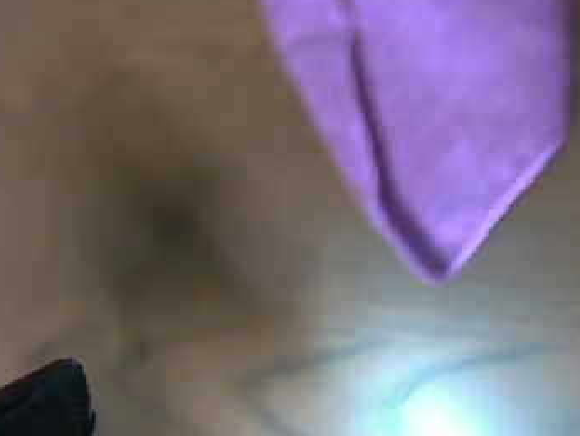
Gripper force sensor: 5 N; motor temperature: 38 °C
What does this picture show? A blurry close-up shows a purple cloth lying on a brown, wood-like surface, with a bright glare at the bottom and a dark gripper tip at the lower left.
What's the as-the-crow-flies distance from the surface at [468, 128] to the cloth at [431, 64]? Answer in centimeters. Format: JSON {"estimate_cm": 4.0}
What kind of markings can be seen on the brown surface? Dark, wavy grain-like lines
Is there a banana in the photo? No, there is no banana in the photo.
I'm trying to tell which is farther from the camera, the surface at [579, 356] or the surface at [66, 273]. Format: JSON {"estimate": "surface at [66, 273]"}
Guess how far the cloth at [431, 64] is from the lens. Answer in centimeters. Format: JSON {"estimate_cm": 28.3}
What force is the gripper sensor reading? The gripper force sensor reads 5 N.
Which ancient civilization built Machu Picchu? Machu Picchu was built by the Inca.
